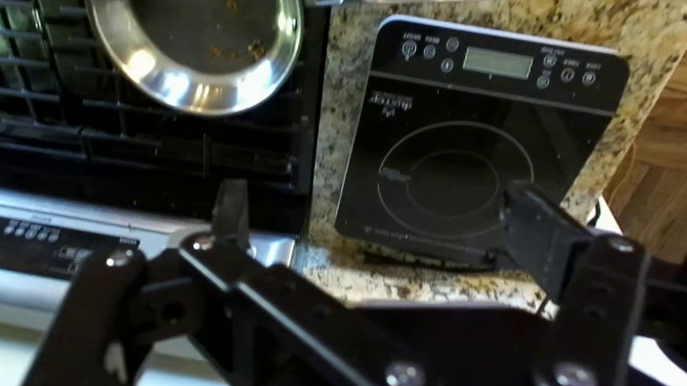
The black portable cooktop: how wide?
Answer: 29.0 centimetres.
So how far away from us is the steel pan in this picture?
Answer: 60.5 centimetres.
The black portable cooktop — depth?
Answer: 64.7 centimetres.
